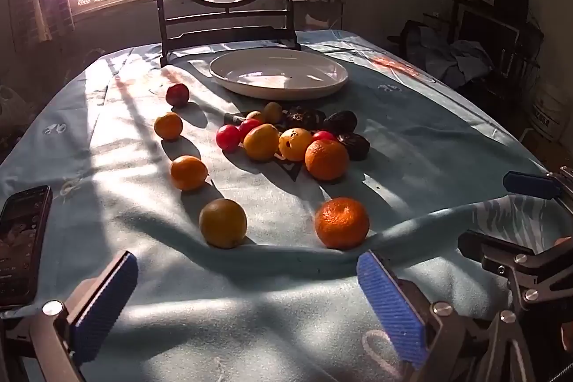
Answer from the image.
To get to the yellow-green citrus in this view, which way must the tangerine slide, left or right?
Left
For the tangerine at column 341, row 223 to reach the location of the white oval plate at column 278, row 73, what distances along the camera's left/right, up/down and forward/back are needed?
0.3 in left; 9.4 in up; 12.6 in forward
With the gripper fingers opening to 0.61 in, is the yellow-green citrus too wide to fit between them? True or false?
True
Should the yellow-green citrus go down or up in the frame in order to reach the white oval plate at column 278, row 73?
Up
does moving the white oval plate at column 278, row 73 to the yellow-green citrus mean bringing it closer to the camera or farther from the camera?
Closer
